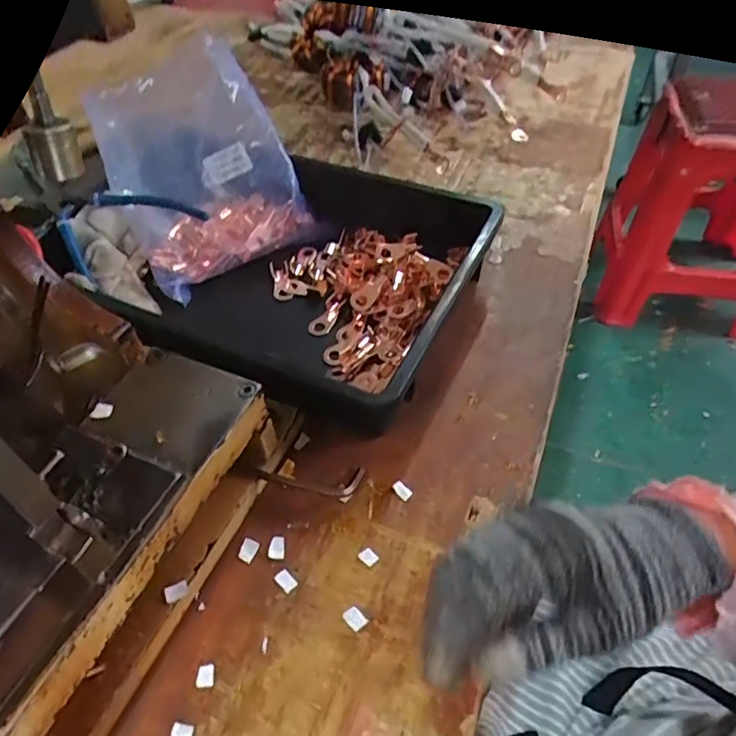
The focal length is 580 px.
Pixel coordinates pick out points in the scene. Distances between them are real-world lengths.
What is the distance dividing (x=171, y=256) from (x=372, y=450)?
27.3 cm

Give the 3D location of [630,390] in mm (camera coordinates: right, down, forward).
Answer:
(556, 48, 1233)

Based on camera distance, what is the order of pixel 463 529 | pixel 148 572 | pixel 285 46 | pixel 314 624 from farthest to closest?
1. pixel 285 46
2. pixel 463 529
3. pixel 314 624
4. pixel 148 572

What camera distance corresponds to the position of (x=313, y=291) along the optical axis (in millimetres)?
531

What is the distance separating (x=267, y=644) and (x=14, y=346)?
23.3cm

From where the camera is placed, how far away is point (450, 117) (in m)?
0.766

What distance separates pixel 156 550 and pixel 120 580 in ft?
0.079

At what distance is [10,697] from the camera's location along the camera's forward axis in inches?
9.80

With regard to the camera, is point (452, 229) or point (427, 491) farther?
point (452, 229)

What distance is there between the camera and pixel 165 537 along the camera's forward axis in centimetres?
31.5

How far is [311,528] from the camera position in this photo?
1.288 ft

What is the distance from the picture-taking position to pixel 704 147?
98.0 cm

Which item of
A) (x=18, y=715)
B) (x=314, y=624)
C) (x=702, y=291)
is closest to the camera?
(x=18, y=715)

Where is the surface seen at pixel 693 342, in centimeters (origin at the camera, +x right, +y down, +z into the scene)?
(70.8, -5.6, 126.6)

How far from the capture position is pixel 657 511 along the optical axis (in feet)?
0.908

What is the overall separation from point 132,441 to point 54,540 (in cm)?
8.6

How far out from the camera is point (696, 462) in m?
1.152

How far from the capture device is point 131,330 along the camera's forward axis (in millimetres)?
387

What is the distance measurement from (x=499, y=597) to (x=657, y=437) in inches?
43.02

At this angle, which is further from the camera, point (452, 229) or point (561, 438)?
point (561, 438)

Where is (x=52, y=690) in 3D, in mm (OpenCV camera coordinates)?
(-144, 147, 266)

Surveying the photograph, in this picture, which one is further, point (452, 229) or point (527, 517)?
point (452, 229)

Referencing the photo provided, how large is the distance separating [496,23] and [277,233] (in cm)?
52.1
